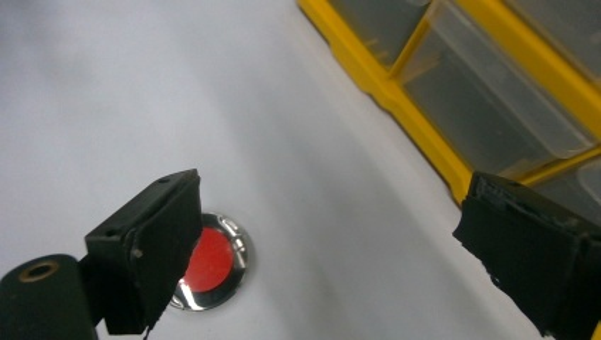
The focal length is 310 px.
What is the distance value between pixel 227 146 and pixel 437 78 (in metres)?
0.163

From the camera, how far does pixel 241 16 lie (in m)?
0.295

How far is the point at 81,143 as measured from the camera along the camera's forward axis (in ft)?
0.731

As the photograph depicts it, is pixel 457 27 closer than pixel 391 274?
Yes

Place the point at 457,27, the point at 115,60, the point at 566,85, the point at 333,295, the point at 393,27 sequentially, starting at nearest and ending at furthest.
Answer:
the point at 566,85, the point at 457,27, the point at 333,295, the point at 393,27, the point at 115,60

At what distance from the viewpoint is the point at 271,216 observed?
224 millimetres

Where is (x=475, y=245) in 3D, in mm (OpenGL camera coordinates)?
(50, -22, -87)

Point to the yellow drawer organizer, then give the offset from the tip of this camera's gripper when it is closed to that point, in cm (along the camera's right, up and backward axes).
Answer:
[417, 139], offset (8.7, 3.1, -13.9)

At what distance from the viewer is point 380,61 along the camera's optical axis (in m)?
0.259

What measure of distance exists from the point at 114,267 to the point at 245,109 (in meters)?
0.206

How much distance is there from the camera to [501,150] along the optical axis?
0.200 m

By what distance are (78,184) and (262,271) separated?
0.462 feet

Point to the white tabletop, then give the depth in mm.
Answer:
(142,91), 247 mm

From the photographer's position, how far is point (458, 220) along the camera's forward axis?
24.3 centimetres

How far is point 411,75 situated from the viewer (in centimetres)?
23.7

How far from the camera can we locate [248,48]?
281 millimetres

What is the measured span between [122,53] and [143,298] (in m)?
0.259

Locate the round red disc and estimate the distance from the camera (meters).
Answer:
[209,261], 0.200 meters

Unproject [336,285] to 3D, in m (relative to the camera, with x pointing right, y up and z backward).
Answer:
(0.025, -0.080, -0.212)

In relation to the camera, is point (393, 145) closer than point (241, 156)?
No
